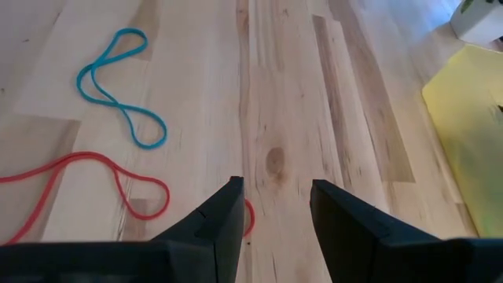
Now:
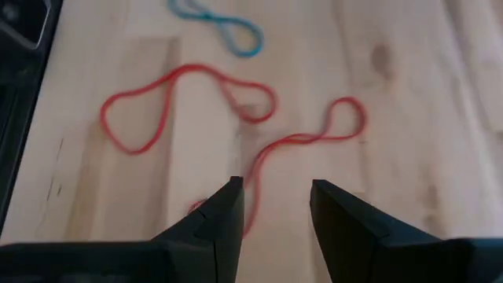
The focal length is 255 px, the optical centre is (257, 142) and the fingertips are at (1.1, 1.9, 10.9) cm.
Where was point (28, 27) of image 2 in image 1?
out of view
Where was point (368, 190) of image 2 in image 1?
out of view
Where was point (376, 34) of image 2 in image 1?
[274, 136]
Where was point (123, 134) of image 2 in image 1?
out of view
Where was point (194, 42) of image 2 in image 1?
[95, 128]
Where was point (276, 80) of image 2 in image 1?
[172, 177]
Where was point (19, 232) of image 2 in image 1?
out of view
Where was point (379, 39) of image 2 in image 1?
[276, 142]
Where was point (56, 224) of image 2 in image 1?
out of view
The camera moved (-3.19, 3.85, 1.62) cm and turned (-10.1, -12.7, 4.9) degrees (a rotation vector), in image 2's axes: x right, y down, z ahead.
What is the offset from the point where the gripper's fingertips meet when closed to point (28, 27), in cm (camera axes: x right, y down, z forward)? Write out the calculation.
In image 1: out of view, so can't triangulate
Estimated depth ≈ 16.4 cm
Right of the camera ≈ -15.0 cm
Down from the camera ≈ -7.4 cm
From the fingertips = (right, down, depth) - fingertips = (-15.0, -7.4, 16.4) - (1.1, 1.9, 10.9) = (-16.1, -9.3, 5.5) cm
Between the fingers? no
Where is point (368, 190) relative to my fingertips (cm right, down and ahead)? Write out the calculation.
In image 1: out of view, so can't triangulate
Estimated depth ≈ 16.4 cm
Right of the camera = (x - centre x) · depth / focal length = (368 - 257) · 16.4 / 255 = 7.1 cm
Down from the camera = (y - centre y) · depth / focal length = (190 - 142) · 16.4 / 255 = 3.1 cm
From the fingertips = (right, down, depth) - fingertips = (7.1, 3.1, 16.4) - (1.1, 1.9, 10.9) = (6.0, 1.2, 5.5) cm
Between the fingers? no
